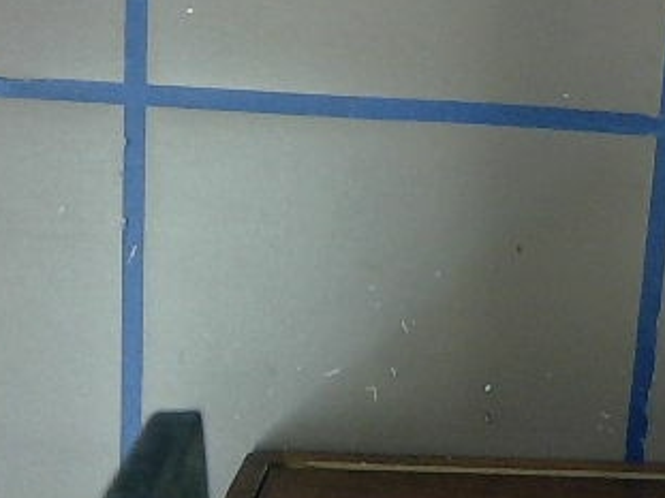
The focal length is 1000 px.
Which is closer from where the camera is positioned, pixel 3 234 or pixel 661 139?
pixel 661 139

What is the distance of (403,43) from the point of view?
17.18 inches

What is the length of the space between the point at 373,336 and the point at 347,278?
0.03m

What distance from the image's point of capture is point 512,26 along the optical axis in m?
0.43

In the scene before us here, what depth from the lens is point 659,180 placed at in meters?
0.44

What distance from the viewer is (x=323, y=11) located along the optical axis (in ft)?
1.44

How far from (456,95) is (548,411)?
0.15m

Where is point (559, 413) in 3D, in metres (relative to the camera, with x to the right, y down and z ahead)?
(0.106, 0.077, 0.467)

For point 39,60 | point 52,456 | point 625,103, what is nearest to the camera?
point 625,103

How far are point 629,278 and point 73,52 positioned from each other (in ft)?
0.89

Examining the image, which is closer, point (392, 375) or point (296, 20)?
point (296, 20)

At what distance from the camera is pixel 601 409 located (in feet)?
1.52

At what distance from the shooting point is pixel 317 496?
1.450 feet

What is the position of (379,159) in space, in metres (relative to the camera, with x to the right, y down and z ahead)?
(0.021, -0.041, 0.450)

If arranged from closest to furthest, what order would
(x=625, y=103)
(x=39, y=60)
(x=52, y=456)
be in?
1. (x=625, y=103)
2. (x=39, y=60)
3. (x=52, y=456)

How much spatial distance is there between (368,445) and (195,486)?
347mm

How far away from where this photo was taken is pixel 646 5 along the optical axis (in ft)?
1.37

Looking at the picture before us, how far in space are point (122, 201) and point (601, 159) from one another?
0.22m

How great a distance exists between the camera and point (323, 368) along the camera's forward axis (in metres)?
0.48

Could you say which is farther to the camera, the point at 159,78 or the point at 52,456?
the point at 52,456

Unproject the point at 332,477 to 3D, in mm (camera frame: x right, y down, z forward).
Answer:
(1, 102, 459)

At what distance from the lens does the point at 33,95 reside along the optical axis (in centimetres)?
46.4

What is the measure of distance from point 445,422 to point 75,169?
207 millimetres
